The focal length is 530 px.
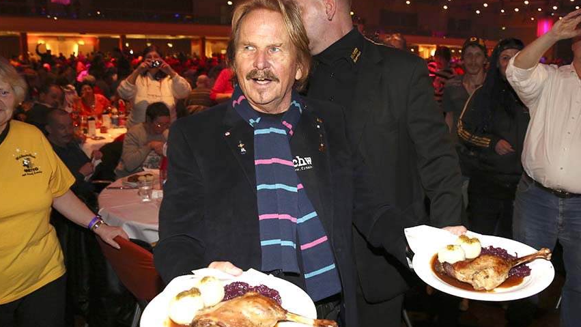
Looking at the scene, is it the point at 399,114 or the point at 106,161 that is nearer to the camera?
the point at 399,114

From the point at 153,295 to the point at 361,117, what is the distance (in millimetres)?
1412

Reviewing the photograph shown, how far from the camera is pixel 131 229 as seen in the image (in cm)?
338

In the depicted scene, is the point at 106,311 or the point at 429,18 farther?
the point at 429,18

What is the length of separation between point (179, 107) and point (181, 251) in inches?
183

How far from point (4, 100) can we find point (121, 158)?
8.15ft

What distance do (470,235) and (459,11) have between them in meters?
40.5

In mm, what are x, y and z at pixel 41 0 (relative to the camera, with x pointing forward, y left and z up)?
(22607, 10554, 6909)

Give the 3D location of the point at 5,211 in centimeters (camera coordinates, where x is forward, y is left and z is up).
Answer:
(235, 126, -21)

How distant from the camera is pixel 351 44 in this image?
2.37 meters

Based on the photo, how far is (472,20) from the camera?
128 feet

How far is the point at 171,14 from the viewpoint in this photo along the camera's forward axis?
2499 centimetres

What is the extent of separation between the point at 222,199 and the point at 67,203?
4.85 feet

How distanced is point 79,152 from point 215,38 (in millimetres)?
24079

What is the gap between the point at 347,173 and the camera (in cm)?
183

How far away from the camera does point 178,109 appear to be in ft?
19.2

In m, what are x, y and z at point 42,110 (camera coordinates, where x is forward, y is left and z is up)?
(5.60, 2.61, 0.55)

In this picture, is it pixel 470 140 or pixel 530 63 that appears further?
pixel 470 140

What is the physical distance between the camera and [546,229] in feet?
10.1

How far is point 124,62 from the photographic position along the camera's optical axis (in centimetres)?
1193

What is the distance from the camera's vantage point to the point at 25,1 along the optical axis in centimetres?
2244

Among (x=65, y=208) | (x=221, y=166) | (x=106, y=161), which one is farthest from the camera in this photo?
(x=106, y=161)

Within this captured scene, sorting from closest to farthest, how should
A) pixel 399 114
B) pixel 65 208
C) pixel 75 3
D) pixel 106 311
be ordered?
1. pixel 399 114
2. pixel 65 208
3. pixel 106 311
4. pixel 75 3
